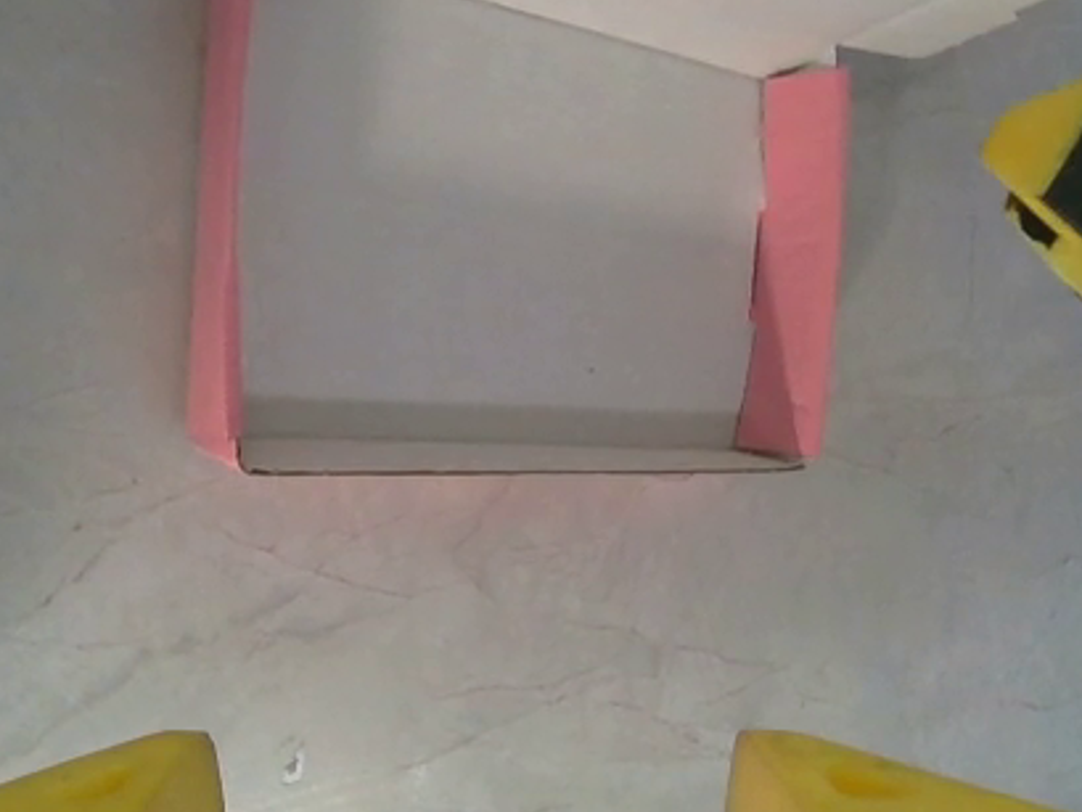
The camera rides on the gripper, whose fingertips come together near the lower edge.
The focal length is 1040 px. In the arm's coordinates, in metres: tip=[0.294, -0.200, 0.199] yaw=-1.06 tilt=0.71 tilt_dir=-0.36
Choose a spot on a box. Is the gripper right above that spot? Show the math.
Box: at (482, 234)
Where the gripper would land: (47, 537)
Gap right in the image ≈ 0.119 m
Gap up in the image ≈ 0.078 m
Image right, in the arm's axes = (cos(yaw), sin(yaw)) = (cos(-1.06), sin(-1.06)) = (0.489, -0.872)
Image up, in the arm's axes = (-sin(yaw), cos(yaw)) = (0.872, 0.489)
Move = gap right · image right + gap up · image up = 0.119 · (0.489, -0.872) + 0.078 · (0.872, 0.489) = (0.126, -0.066) m
Target = tip + move = (0.294, -0.200) + (0.126, -0.066) = (0.420, -0.266) m
Length of the move = √(0.126² + (-0.066)²) = 0.142 m
Lined up (within 0.02 m)? 0.142 ≥ 0.02, so no
